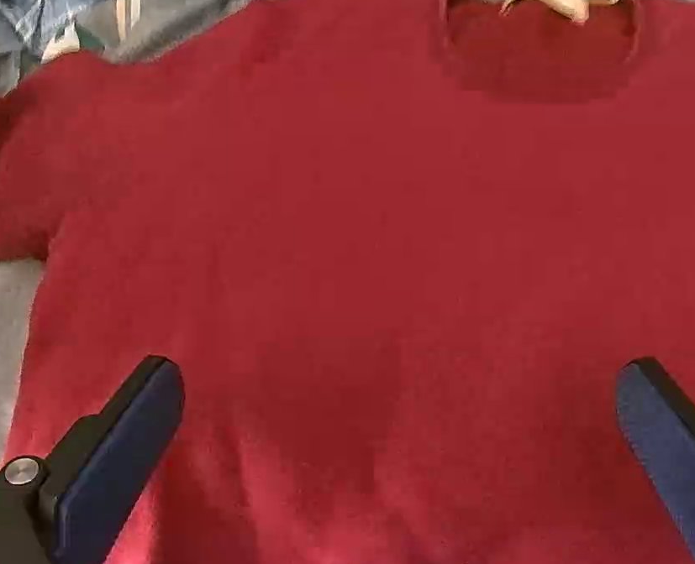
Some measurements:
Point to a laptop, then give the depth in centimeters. Not visible
is the camera less than 9 cm away from the surface at column 253, row 504
Write 1 for yes and 0 for no. 0
Locate the red sweater and estimate the distance from the camera (centimeters). column 430, row 222, 16.1 cm
